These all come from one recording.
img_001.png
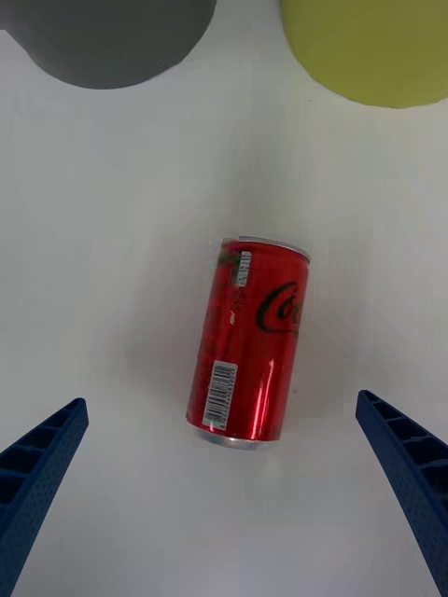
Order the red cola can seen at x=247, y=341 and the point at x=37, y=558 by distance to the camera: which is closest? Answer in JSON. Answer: {"answer": "red cola can seen at x=247, y=341"}
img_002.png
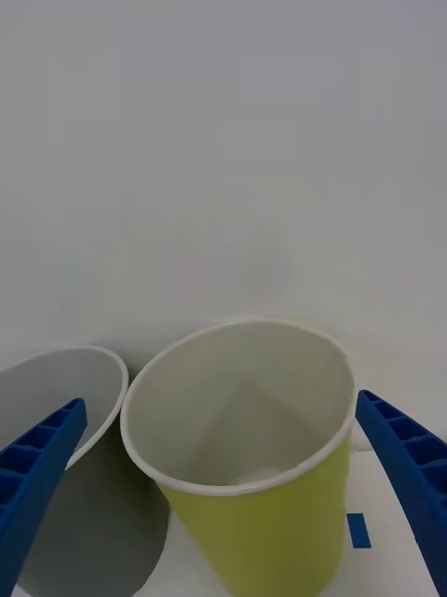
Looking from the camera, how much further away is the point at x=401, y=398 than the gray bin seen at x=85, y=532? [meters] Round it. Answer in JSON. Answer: {"answer_m": 0.14}
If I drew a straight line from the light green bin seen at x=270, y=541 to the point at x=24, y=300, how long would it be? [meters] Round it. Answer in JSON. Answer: {"answer_m": 0.35}
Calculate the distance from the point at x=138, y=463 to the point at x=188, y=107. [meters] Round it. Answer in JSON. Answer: {"answer_m": 0.29}
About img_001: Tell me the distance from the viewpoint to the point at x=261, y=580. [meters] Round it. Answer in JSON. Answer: {"answer_m": 0.21}
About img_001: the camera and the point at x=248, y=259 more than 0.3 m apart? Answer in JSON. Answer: {"answer": false}
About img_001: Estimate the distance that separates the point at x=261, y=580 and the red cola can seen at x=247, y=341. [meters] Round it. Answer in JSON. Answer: {"answer_m": 0.15}
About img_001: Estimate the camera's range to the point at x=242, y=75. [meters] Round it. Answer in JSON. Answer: {"answer_m": 0.26}
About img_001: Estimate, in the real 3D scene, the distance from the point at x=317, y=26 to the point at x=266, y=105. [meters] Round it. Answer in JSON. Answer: {"answer_m": 0.05}
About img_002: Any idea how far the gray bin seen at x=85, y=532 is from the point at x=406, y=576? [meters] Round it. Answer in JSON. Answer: {"answer_m": 0.32}
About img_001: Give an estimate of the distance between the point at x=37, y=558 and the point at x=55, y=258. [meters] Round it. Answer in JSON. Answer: {"answer_m": 0.19}
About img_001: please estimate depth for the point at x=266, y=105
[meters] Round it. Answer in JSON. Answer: {"answer_m": 0.25}
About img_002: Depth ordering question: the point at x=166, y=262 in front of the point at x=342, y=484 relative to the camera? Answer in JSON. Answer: {"answer": false}
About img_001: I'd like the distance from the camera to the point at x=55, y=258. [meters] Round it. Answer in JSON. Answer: {"answer_m": 0.25}
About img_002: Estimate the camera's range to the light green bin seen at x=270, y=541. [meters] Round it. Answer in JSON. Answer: {"answer_m": 0.28}
